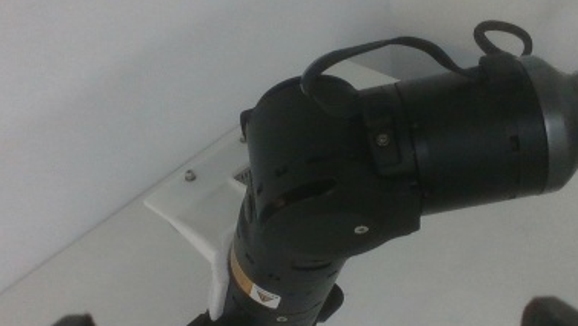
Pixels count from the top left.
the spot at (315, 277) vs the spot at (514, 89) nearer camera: the spot at (514, 89)
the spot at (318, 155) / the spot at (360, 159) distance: 1.6 cm
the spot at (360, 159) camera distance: 26.7 cm
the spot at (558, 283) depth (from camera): 67.0 cm
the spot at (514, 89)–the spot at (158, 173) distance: 64.0 cm
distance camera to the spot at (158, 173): 85.1 cm
